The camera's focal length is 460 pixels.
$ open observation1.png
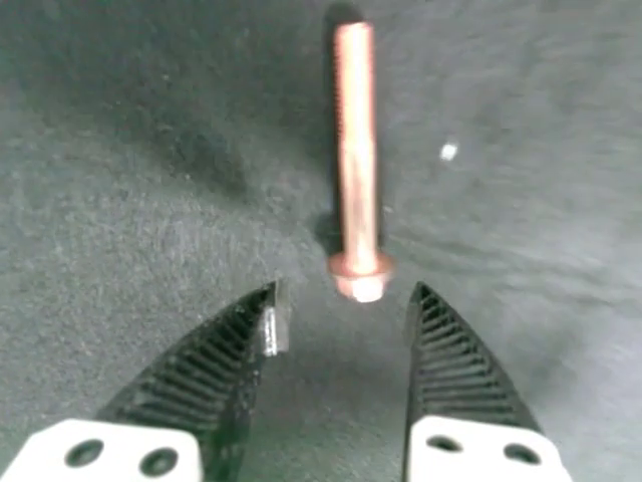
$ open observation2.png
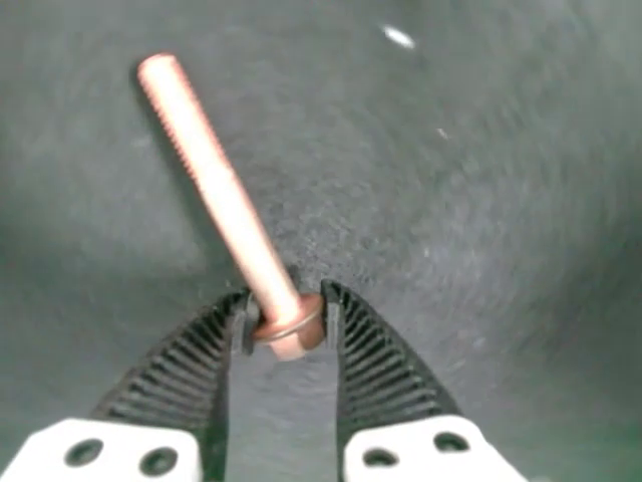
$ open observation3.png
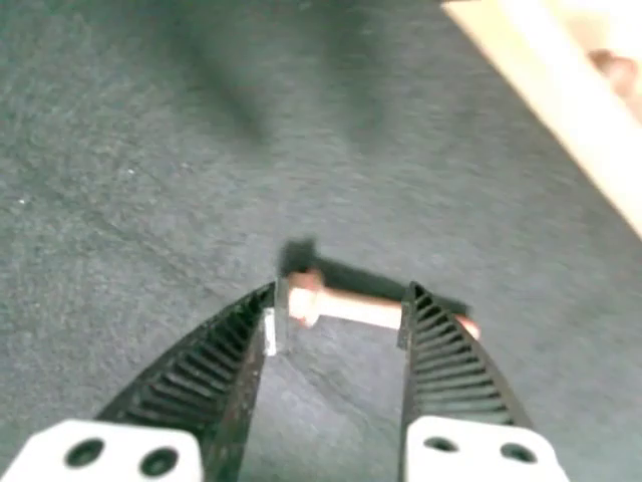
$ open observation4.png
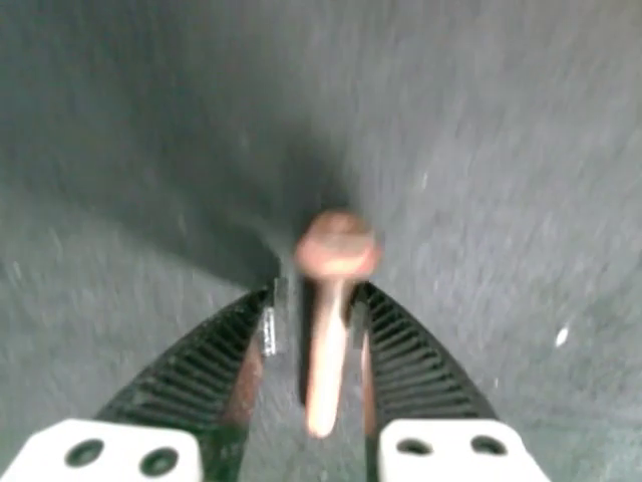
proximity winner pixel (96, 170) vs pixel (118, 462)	pixel (118, 462)
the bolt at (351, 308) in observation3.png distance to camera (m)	0.165
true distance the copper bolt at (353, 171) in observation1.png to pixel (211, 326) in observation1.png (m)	0.054
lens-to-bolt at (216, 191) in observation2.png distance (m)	0.112
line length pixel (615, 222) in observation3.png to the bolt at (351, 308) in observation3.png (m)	0.095
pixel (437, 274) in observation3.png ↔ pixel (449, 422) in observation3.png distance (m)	0.084
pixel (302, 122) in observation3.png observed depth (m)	0.138
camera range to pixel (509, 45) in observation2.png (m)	0.105
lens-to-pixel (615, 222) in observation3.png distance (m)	0.156
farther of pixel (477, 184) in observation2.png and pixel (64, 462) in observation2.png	pixel (477, 184) in observation2.png
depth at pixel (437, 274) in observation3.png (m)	0.162
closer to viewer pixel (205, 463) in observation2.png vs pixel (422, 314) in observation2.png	pixel (205, 463) in observation2.png
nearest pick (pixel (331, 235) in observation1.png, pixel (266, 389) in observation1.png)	pixel (331, 235) in observation1.png
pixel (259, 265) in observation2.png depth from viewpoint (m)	0.117
